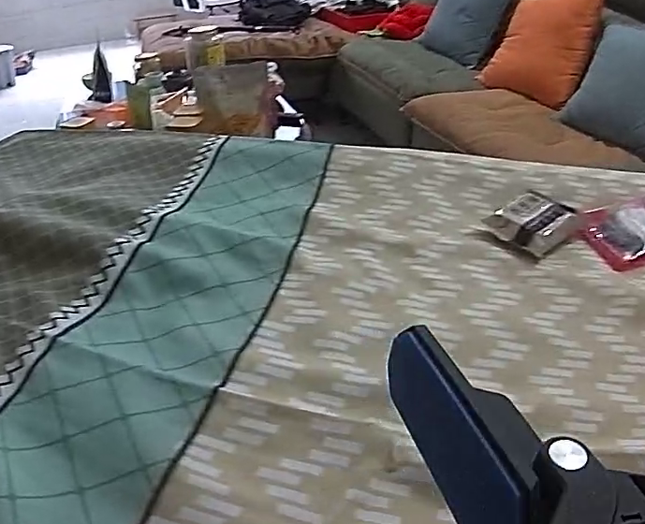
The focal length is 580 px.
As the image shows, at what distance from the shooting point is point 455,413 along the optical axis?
92 mm

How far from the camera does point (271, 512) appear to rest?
18.9cm

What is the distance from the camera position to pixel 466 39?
2019 millimetres

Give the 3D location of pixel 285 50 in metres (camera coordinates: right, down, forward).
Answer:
(-0.130, -0.873, 2.298)

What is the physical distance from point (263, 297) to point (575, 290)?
0.571 feet

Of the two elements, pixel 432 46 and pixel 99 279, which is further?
pixel 432 46

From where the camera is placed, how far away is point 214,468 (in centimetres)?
20.3

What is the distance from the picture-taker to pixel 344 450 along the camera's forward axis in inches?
8.42

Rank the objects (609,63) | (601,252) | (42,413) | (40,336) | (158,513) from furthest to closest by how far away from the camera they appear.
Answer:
(609,63) → (601,252) → (40,336) → (42,413) → (158,513)

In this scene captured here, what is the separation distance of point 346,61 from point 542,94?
2.904 feet

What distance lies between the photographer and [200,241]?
1.081 ft

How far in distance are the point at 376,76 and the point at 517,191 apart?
170.2 cm

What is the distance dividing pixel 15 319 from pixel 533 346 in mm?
257

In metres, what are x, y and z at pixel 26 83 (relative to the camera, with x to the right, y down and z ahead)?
(-2.018, -1.223, 3.460)

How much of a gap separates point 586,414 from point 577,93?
1.507 m

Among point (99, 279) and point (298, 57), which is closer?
point (99, 279)

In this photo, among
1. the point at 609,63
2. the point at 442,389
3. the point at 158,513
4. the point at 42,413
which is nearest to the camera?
the point at 442,389

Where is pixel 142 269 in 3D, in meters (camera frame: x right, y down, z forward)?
(-0.098, 0.005, 0.305)

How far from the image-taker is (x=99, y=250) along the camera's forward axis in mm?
308

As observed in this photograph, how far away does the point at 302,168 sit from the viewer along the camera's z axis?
0.407m

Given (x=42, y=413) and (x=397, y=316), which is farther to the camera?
(x=397, y=316)

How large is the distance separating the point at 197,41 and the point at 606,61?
130.2 cm

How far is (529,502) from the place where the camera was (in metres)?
0.072
